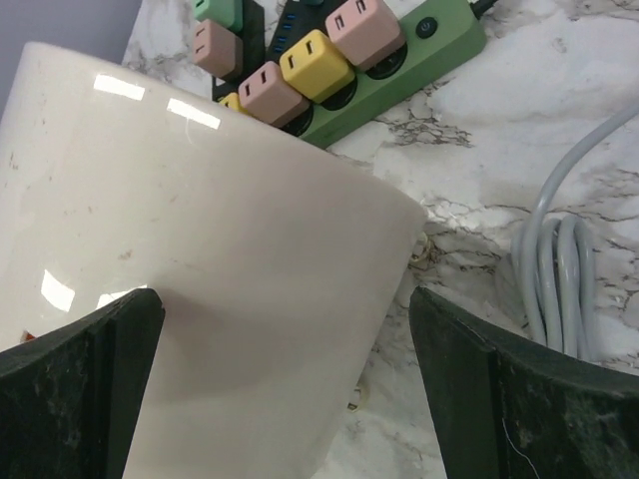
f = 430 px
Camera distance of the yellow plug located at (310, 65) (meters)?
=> 0.319m from the camera.
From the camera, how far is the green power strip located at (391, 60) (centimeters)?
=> That's 32.7cm.
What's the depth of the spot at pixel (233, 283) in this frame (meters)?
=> It's 0.156m away.
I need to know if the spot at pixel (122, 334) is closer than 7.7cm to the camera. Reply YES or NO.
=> NO.
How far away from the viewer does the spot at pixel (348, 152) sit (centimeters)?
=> The spot at pixel (348, 152) sits about 38.1cm away.
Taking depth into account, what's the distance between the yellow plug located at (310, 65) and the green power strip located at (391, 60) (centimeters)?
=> Somewhere around 6.2cm.
